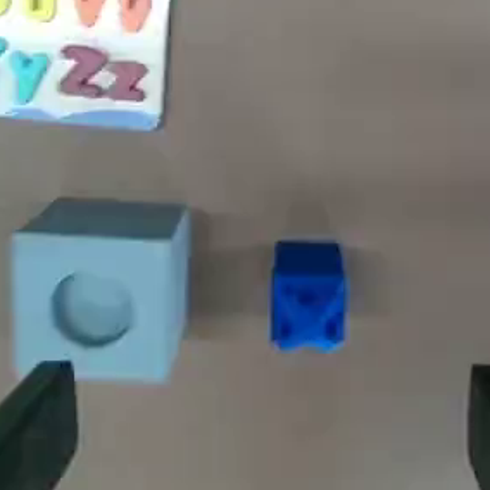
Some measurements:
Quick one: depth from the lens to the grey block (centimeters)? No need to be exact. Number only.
40
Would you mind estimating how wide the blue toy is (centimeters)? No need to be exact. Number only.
5
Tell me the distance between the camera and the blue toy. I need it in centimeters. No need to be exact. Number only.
40
